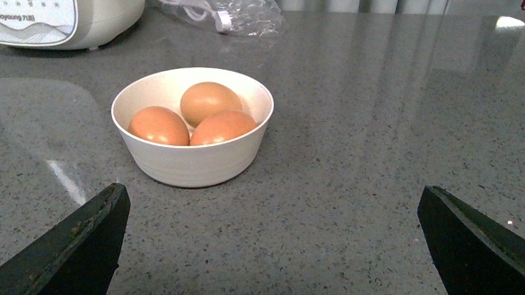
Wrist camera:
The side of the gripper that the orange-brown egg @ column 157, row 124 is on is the left.
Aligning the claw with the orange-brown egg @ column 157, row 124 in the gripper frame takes 6.4 cm to the left and 6.0 cm down.
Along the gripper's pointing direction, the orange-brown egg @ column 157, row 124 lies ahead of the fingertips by 13.5 cm.
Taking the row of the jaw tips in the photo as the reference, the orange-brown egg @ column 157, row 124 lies above it.
